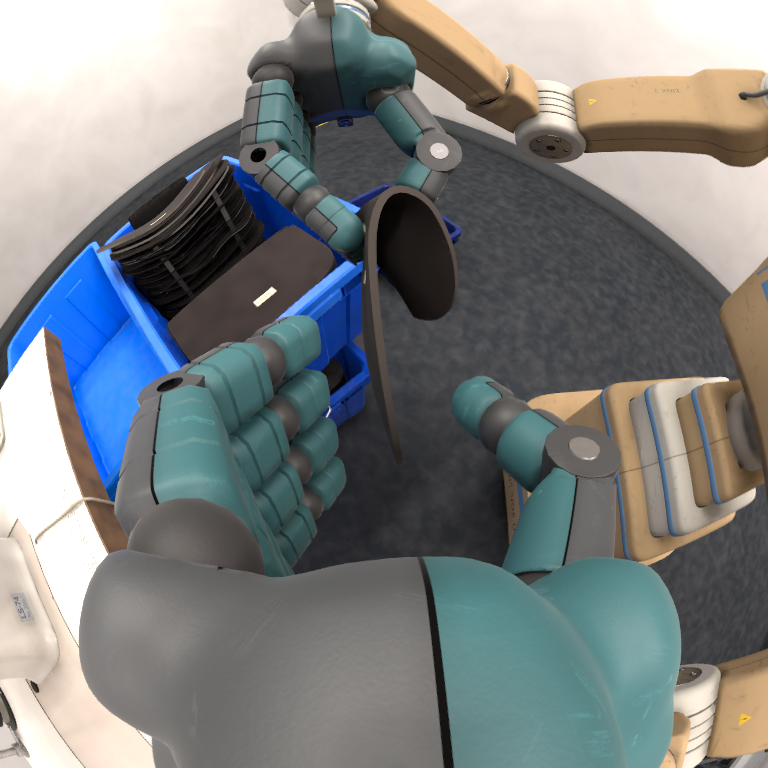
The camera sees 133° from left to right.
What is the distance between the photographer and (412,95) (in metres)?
0.169

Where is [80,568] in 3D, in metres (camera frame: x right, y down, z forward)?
(-0.248, 0.151, 0.159)

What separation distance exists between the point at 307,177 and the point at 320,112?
11.0 cm

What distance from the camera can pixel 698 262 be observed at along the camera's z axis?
1.126 metres

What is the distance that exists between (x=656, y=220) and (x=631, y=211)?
6.02 inches

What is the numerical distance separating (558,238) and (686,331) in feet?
2.510

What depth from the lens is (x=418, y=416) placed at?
993 mm

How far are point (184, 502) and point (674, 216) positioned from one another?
206.8cm

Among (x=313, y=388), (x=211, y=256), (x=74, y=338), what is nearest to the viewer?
(x=313, y=388)

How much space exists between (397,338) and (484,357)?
11.72 inches

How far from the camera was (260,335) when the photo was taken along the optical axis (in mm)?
133

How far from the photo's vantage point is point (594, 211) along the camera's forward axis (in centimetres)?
139.0

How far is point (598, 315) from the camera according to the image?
1.113 metres

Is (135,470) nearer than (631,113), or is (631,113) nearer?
(135,470)

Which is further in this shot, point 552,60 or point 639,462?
point 552,60

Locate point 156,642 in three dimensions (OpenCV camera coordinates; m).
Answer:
(-0.026, 0.029, 0.023)

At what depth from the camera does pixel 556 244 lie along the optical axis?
4.181ft

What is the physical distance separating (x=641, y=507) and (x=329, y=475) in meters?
0.540

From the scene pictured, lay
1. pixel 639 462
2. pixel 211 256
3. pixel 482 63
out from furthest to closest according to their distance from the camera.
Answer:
pixel 211 256, pixel 639 462, pixel 482 63

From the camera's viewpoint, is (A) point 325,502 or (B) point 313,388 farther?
(A) point 325,502

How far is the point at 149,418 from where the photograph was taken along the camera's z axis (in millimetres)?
70

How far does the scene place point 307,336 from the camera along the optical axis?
0.465 feet

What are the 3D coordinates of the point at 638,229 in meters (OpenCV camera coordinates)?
(1.417, -0.860, 1.322)
